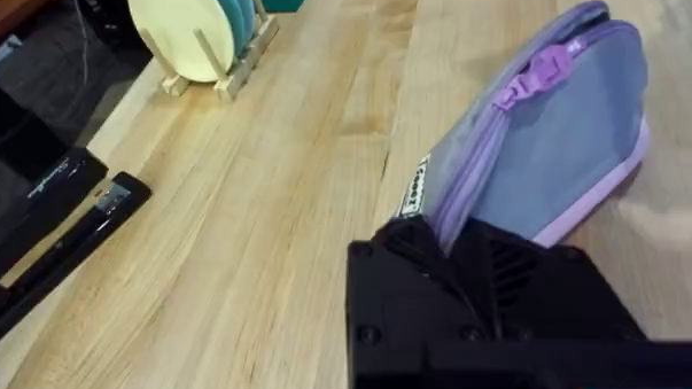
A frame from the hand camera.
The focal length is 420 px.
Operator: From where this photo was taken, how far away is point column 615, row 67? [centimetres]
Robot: Point column 615, row 67 is at a depth of 24 centimetres.
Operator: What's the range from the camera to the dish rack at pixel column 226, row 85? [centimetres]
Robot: Looking through the camera, the dish rack at pixel column 226, row 85 is about 42 centimetres away.
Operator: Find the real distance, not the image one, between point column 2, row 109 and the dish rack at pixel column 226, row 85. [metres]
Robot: As the crow flies, point column 2, row 109 to the dish rack at pixel column 226, row 85 is 1.02 metres.
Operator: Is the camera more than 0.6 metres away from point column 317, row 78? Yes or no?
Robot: No
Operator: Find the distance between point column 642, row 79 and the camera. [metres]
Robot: In this image, the depth of point column 642, row 79 is roughly 0.25 metres.
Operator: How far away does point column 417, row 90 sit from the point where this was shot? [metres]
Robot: In camera coordinates, point column 417, row 90 has a depth of 0.38 metres.
